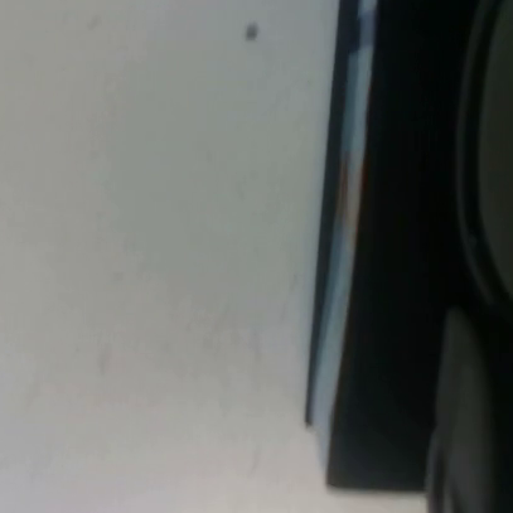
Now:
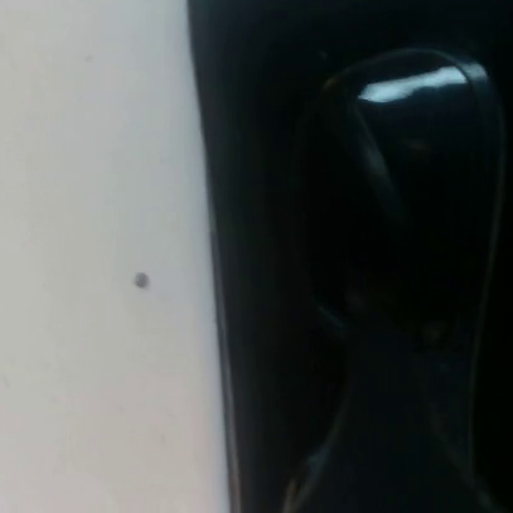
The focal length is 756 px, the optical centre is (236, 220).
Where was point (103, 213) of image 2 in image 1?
out of view
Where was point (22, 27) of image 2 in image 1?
out of view
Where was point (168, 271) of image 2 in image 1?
[282, 42]
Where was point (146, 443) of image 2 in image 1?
[234, 196]
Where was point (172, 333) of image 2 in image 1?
[275, 100]
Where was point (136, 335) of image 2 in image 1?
[243, 97]
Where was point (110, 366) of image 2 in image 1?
[215, 121]
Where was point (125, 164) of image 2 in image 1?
out of view
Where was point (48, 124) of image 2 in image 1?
out of view
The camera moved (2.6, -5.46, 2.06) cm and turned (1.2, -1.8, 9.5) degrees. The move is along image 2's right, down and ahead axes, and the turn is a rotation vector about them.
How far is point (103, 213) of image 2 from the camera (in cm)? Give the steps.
In image 1: out of view, so can't triangulate
Depth ~ 17.1 cm
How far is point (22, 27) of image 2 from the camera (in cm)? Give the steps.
In image 1: out of view, so can't triangulate
Depth ~ 16.7 cm
